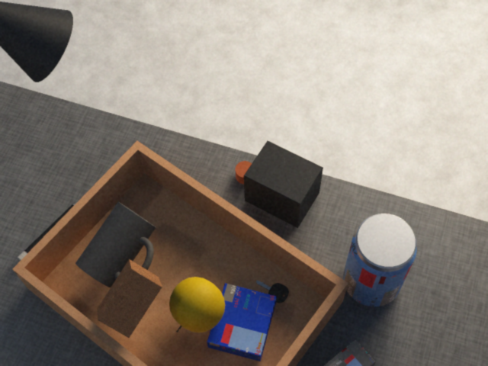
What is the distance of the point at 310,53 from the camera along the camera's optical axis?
6.994ft

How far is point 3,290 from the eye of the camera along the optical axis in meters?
1.07

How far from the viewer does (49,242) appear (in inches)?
40.43

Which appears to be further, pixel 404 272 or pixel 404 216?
pixel 404 216

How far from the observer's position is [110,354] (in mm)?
1007

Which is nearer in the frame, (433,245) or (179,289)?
(179,289)

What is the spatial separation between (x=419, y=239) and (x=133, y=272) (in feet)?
1.44

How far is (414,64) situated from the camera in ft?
6.91

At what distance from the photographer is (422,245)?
109.4cm

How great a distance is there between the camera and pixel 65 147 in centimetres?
118.9

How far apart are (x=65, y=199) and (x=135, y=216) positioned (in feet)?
0.61

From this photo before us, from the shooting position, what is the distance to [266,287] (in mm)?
1061

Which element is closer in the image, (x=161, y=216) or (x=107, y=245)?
(x=107, y=245)

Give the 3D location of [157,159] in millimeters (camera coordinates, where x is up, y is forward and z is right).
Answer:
(35, 1087, -129)

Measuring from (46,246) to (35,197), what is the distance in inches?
5.73

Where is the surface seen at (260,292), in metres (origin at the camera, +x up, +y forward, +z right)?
(-0.154, 1.031, 0.023)

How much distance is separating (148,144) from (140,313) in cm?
34.0
